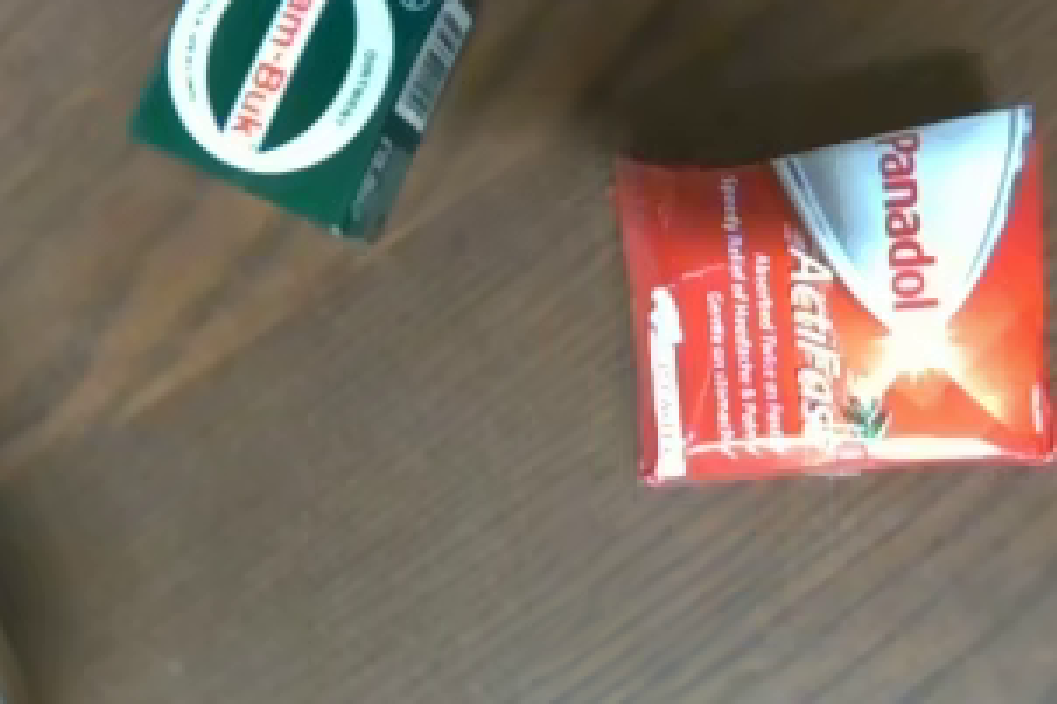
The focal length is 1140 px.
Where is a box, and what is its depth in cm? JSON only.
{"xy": [316, 33], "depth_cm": 26.0}
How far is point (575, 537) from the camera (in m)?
0.270
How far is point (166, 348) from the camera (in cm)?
29.4
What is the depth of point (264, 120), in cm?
26.2
